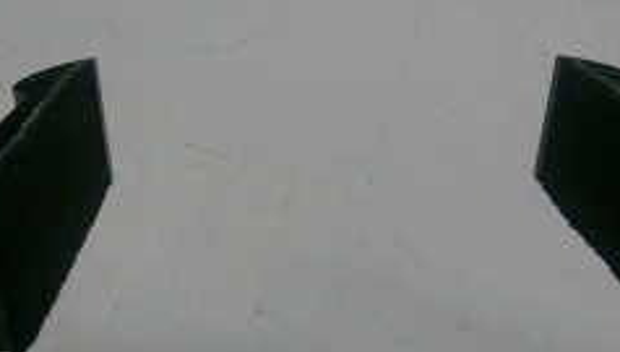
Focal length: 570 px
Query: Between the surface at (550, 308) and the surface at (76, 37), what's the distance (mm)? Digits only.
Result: 228
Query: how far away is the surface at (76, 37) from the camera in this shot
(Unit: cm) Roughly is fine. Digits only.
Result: 26
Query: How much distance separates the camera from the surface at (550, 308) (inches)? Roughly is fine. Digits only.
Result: 6
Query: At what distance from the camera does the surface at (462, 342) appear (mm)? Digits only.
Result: 152
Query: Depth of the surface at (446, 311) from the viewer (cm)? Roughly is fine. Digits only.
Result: 16
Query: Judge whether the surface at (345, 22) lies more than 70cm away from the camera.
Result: no
